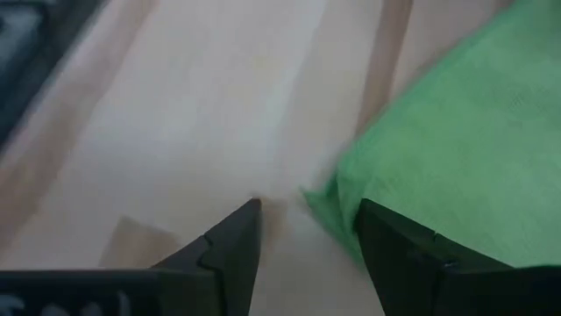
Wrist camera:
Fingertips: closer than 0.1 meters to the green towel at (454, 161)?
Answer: yes
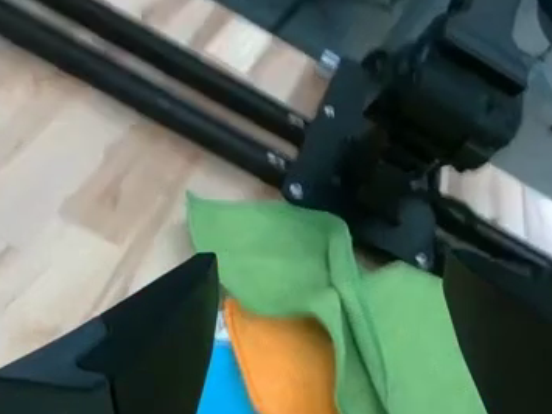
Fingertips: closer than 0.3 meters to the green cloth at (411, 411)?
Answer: yes
